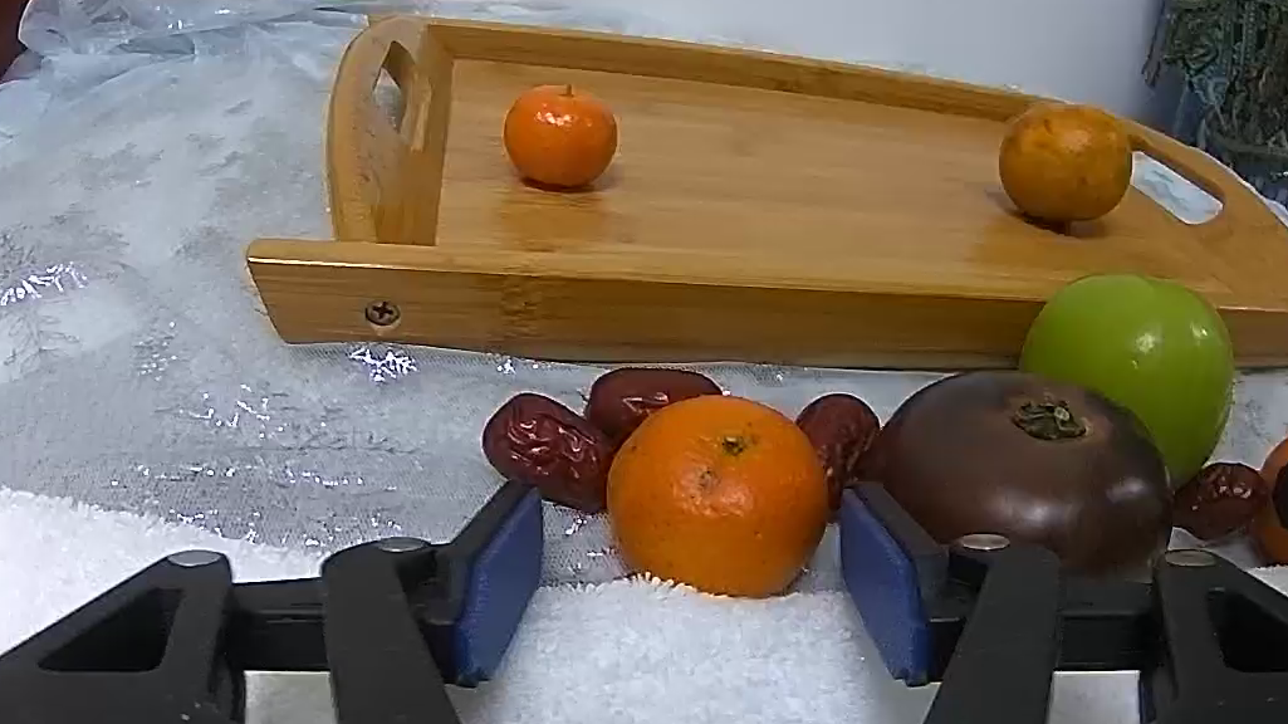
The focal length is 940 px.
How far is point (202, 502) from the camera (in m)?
0.16
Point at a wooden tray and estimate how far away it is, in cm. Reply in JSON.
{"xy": [804, 287], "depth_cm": 22.9}
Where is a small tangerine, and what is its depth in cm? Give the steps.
Pixel: (559, 136)
Edge pixels: (503, 138), (618, 138)
Apparent size = 618 − 503 = 115 px
Actual size ≈ 3.7 cm
Depth = focal length × actual size ÷ apparent size = 940 × 3.7 ÷ 115 = 30.2 cm
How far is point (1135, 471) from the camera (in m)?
0.17
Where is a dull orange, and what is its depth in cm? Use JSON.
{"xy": [1064, 161], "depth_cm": 33.3}
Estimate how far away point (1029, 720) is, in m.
0.07
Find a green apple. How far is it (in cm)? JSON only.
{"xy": [1137, 356], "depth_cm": 20.6}
